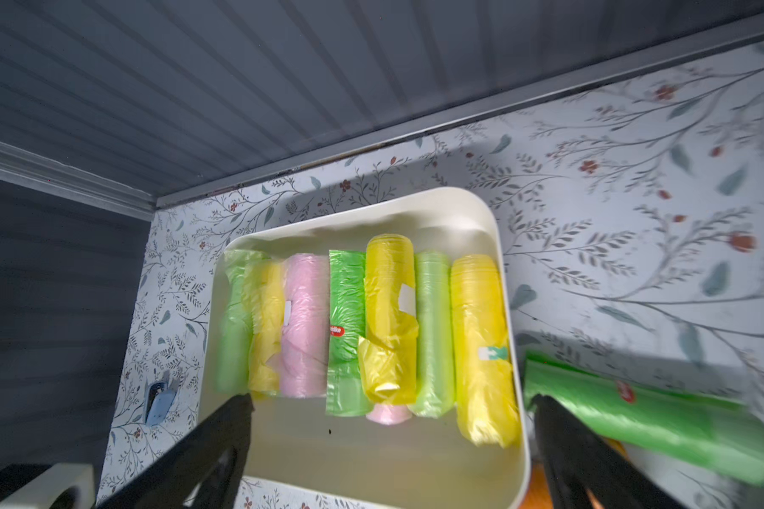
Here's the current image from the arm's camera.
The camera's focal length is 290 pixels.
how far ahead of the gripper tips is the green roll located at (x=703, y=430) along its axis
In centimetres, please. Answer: Around 6.5 centimetres.
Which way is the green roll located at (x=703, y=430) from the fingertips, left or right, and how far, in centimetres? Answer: Right 21.5 centimetres.
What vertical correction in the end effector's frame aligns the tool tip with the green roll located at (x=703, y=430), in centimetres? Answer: Down 10.7 centimetres.
